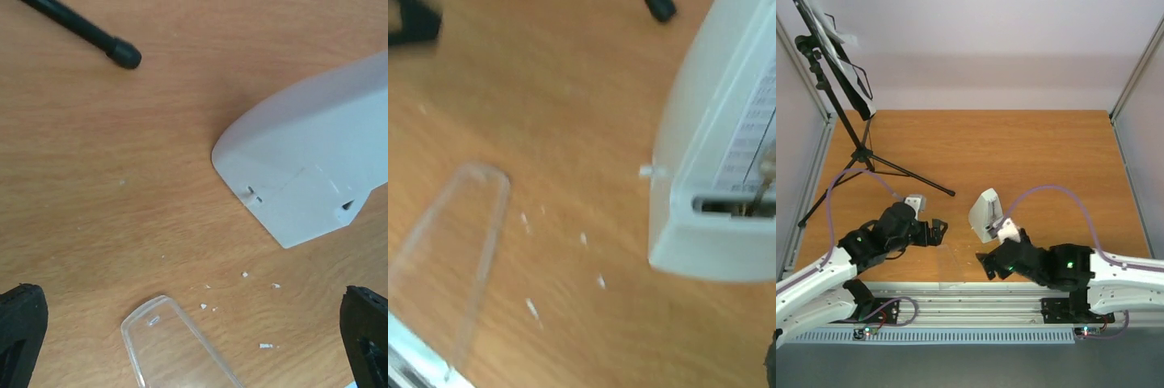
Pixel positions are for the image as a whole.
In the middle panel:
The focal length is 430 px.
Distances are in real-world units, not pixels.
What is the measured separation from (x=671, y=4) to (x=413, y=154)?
227 millimetres

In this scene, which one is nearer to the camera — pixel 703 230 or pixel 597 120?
pixel 703 230

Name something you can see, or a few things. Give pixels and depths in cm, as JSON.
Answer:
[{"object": "metronome", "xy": [748, 238], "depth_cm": 21.6}]

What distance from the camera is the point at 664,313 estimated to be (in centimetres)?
26.0

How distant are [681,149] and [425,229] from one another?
183 mm

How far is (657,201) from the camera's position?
0.831ft

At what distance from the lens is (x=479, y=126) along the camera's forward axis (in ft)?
1.063

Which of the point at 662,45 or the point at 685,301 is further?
the point at 662,45

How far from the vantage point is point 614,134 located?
312 mm

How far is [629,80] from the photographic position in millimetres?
330

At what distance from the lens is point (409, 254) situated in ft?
0.940

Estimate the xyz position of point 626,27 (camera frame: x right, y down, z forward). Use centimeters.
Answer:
(3.6, -13.4, 35.1)

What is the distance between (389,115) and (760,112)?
0.914 feet

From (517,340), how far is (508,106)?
0.171 meters

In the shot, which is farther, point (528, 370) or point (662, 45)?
point (662, 45)

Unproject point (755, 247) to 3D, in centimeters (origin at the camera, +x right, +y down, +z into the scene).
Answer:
(8.9, 2.7, 22.4)

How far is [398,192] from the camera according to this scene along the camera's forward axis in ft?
1.006

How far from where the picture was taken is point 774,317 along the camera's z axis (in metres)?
0.254
